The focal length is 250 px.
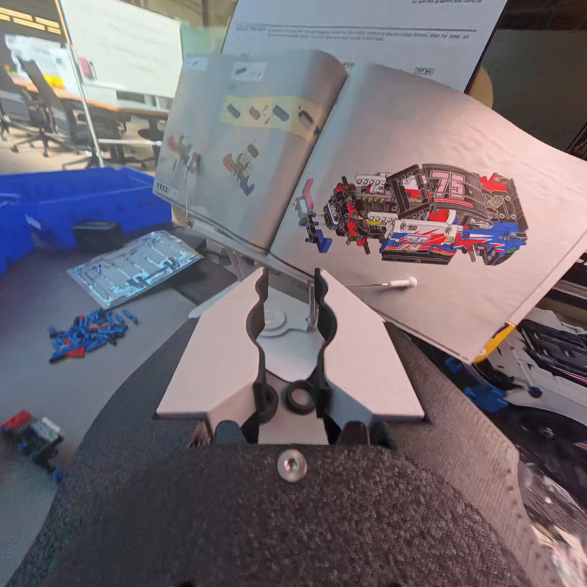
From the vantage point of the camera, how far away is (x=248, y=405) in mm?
70

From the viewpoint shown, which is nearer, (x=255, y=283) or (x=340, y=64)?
(x=255, y=283)

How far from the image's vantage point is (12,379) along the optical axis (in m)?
0.292

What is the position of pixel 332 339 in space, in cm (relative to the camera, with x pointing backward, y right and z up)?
(-9.4, 1.5, -1.8)

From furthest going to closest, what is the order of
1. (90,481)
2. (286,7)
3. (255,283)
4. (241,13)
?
(241,13) → (286,7) → (255,283) → (90,481)

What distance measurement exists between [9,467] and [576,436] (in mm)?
551

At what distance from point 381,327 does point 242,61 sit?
0.347 metres

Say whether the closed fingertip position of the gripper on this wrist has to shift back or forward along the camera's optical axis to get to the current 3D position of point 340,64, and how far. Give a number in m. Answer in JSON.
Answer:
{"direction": "forward", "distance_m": 0.076}

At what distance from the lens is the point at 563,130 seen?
2.309 m

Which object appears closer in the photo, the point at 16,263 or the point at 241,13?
the point at 241,13

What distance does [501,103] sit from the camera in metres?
2.475

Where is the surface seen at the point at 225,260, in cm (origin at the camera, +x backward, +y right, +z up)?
(-57.0, -15.8, 7.7)

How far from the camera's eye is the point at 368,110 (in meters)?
0.216

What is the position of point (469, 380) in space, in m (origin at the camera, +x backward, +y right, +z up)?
(-0.322, 0.230, -0.114)

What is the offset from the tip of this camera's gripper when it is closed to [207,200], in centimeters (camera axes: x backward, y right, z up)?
(-16.0, -10.9, 10.4)

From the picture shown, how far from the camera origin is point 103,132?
2716 millimetres

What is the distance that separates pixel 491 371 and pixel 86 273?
660mm

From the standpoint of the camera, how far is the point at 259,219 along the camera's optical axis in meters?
0.260

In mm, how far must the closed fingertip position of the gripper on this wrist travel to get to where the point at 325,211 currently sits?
105

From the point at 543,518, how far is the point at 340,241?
0.338m

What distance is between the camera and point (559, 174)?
204 millimetres

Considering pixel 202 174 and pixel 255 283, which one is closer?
pixel 255 283

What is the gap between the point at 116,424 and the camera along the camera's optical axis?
2.37 inches

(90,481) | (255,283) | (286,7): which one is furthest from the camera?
(286,7)

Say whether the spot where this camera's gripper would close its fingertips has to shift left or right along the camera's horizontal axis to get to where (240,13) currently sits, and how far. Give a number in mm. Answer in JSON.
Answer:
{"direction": "left", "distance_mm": 63}

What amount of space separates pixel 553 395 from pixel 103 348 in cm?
54.1

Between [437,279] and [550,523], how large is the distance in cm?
26.3
